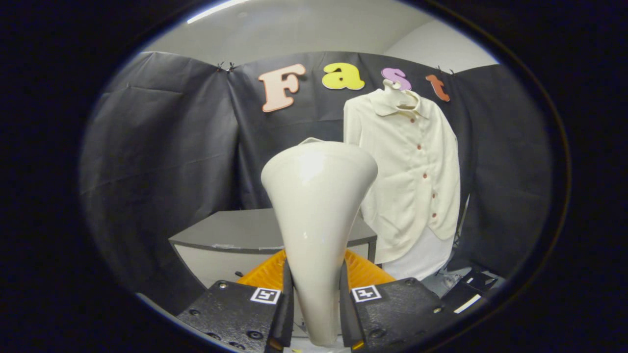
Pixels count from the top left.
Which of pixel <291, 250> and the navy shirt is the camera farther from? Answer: Not in frame.
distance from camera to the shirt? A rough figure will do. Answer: 41 cm.
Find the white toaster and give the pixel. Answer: Not in this picture.
